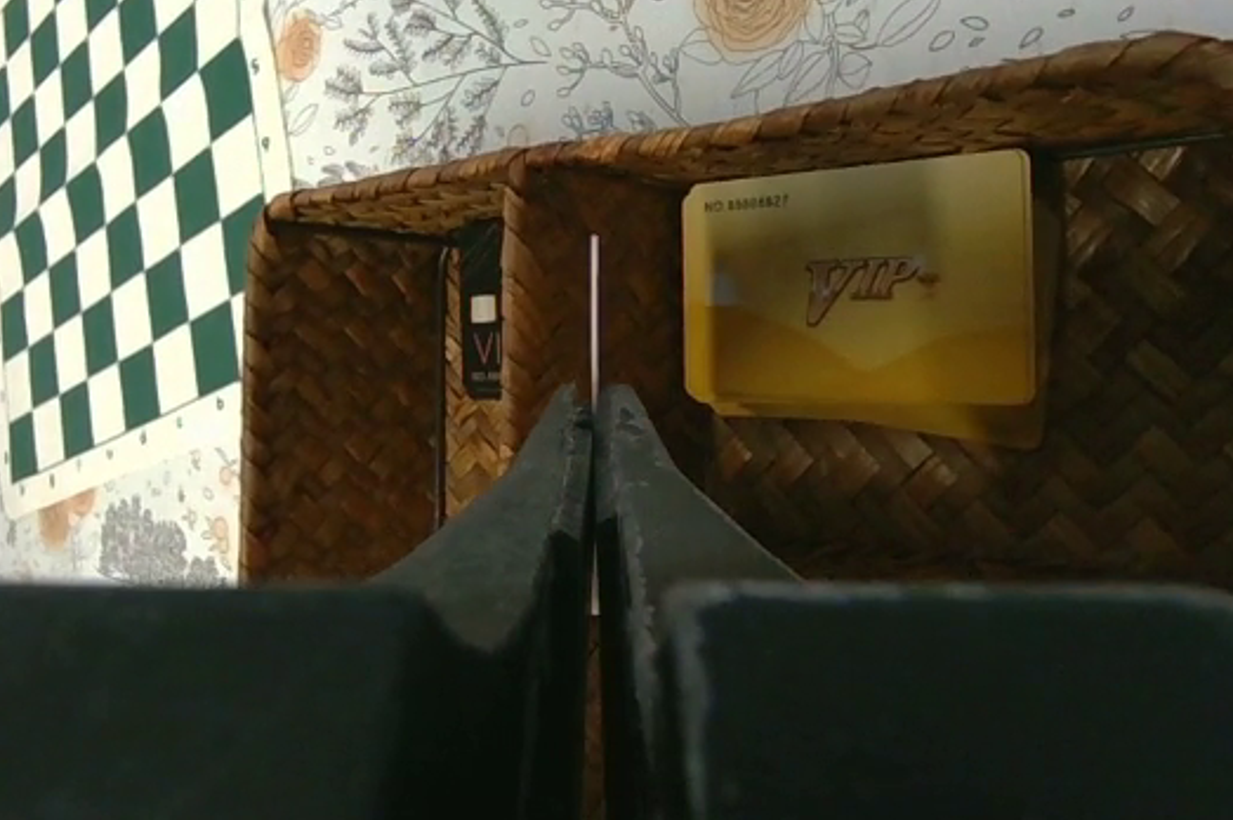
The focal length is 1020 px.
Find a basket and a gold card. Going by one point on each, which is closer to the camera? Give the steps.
Basket: pixel (1198, 474), depth ≈ 20.7 cm
Gold card: pixel (859, 269), depth ≈ 23.5 cm
Comparison: 20.7 < 23.5
Closer to the camera: basket
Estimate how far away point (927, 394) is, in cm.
22.2
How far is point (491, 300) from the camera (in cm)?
32.4
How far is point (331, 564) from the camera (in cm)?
31.1
